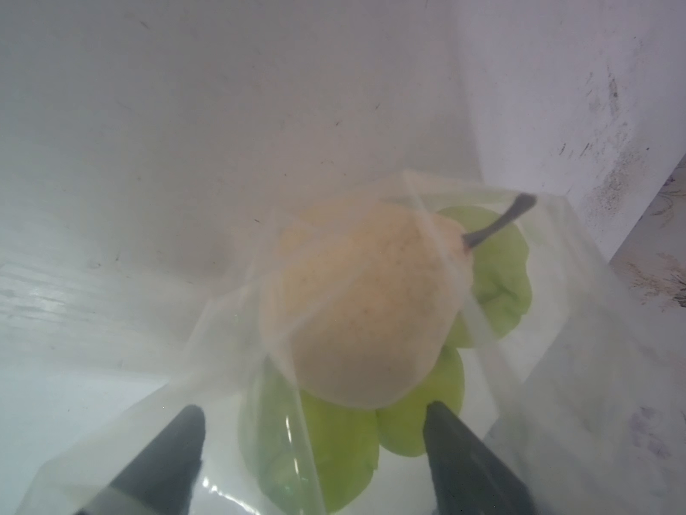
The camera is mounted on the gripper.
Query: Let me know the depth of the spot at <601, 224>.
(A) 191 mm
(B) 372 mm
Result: B
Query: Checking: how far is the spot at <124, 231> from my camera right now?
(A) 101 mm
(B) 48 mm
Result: A
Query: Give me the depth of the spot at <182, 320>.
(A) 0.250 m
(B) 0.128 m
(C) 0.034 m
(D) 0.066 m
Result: B
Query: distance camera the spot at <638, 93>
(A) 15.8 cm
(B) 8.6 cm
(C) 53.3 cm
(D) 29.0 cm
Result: D
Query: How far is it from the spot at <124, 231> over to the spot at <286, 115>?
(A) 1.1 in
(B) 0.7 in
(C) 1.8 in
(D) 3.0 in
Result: D
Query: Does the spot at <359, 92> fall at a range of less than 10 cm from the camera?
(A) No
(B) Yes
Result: A
